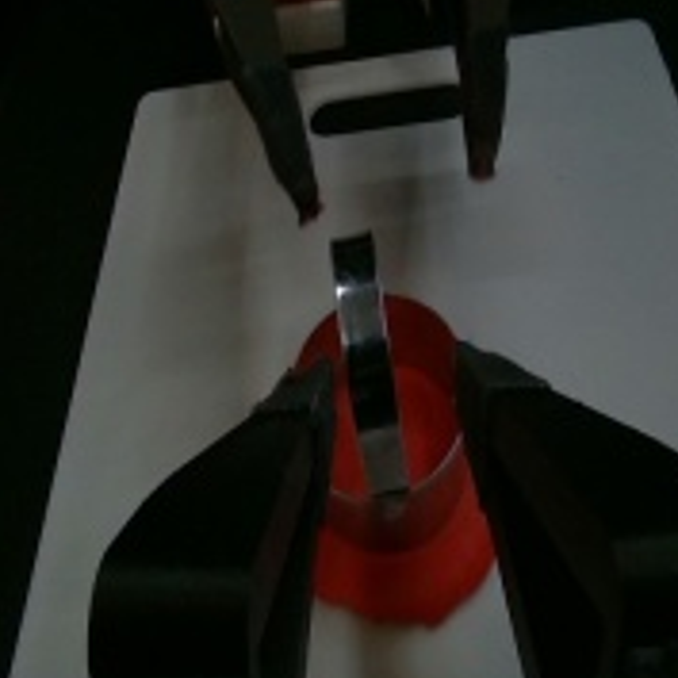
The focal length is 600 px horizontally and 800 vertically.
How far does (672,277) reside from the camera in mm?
239

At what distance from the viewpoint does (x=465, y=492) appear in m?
0.198

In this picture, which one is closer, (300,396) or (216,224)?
(300,396)

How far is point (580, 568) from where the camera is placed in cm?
8.1

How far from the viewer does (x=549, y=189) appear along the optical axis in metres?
0.274

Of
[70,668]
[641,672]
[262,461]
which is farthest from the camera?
[70,668]

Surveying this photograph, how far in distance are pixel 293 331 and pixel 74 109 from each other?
0.651 ft

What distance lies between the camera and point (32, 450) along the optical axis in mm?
254

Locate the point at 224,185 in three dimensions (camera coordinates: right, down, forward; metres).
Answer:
(-0.059, -0.060, 0.310)

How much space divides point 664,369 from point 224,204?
20.8 centimetres

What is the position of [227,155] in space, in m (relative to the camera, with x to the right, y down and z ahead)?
(-0.059, -0.074, 0.320)

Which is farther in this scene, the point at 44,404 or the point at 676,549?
the point at 44,404

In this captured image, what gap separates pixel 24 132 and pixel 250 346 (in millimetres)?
198

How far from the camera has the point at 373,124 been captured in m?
0.314

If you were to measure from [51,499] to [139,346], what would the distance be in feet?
0.193

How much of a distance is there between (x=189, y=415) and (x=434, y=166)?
146 millimetres

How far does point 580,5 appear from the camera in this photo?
33.7 cm

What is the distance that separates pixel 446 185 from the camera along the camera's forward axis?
11.27 inches

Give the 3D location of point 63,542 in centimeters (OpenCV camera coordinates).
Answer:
(-10.5, 5.8, 23.2)

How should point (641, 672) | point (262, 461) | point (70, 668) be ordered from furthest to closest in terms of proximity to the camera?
point (70, 668) → point (262, 461) → point (641, 672)

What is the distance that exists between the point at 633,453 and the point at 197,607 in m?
0.063

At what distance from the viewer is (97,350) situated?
273mm

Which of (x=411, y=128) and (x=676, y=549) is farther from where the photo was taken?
(x=411, y=128)
